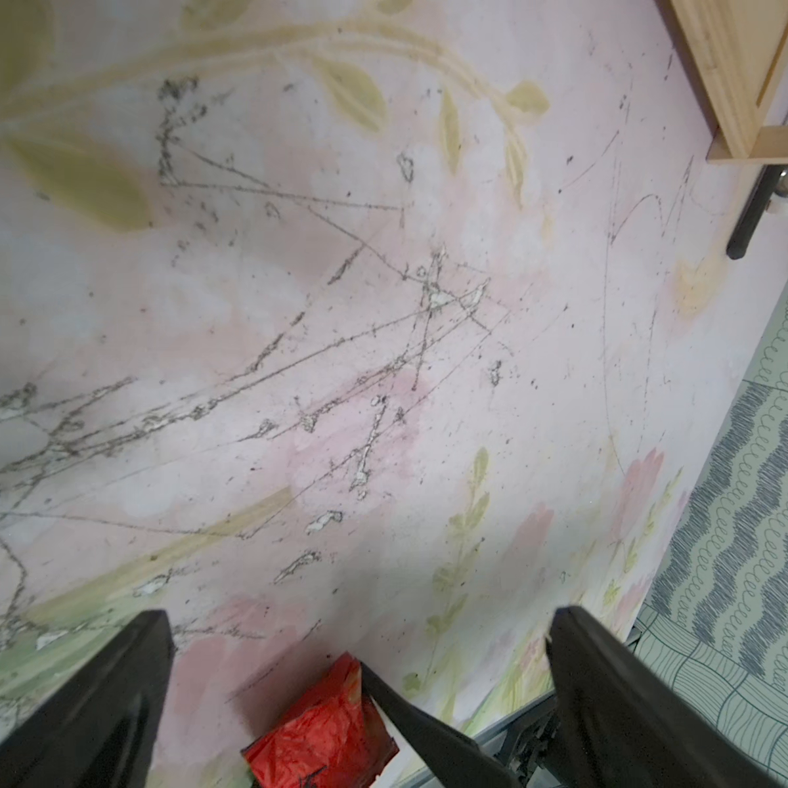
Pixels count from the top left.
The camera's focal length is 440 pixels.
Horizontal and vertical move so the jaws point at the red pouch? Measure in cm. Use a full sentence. Aiming the tool tip at the red pouch without moving forward requires 1.2 centimeters left and 12.4 centimeters down.
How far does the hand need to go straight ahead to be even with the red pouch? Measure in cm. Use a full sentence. To be level with the red pouch, the gripper must still advance 4.0 centimeters.
